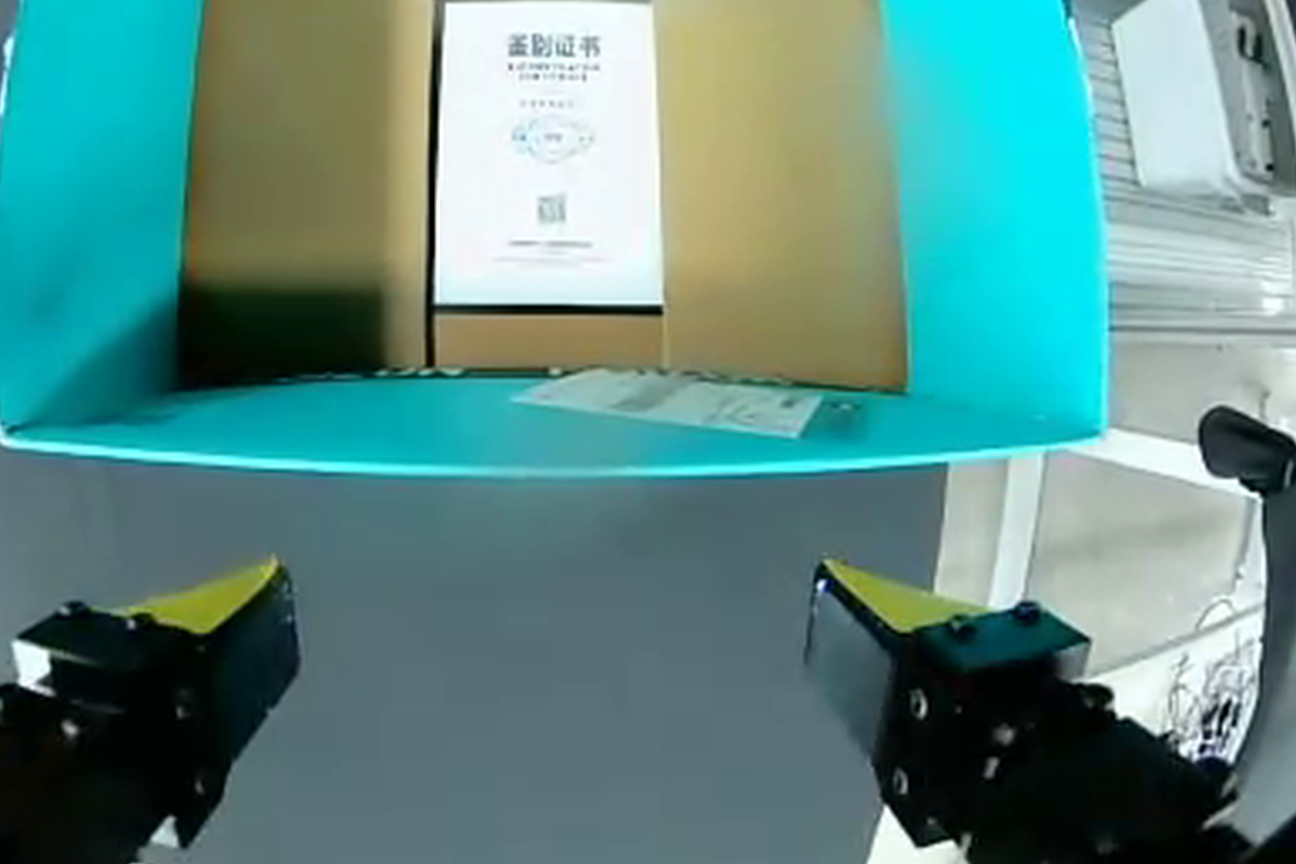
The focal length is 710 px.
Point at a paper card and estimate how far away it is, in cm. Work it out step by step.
Pixel: (547, 219)
Opposite edges: (437, 154), (658, 154)
Size in pixels = 658 − 437 = 221 px
Actual size ≈ 11.1 cm
Distance from the camera = focal length × actual size / size in pixels = 710 × 11.1 / 221 = 35.7 cm
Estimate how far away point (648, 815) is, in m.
0.356
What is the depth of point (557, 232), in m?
0.346
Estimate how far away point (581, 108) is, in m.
0.345
